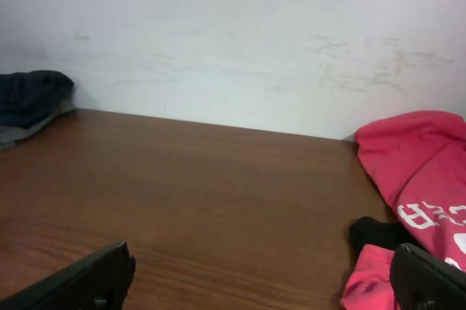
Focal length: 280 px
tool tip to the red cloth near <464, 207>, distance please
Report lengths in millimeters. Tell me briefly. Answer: Looks like 393mm.
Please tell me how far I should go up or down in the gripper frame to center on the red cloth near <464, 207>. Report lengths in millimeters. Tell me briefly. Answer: Move the gripper 149mm down.
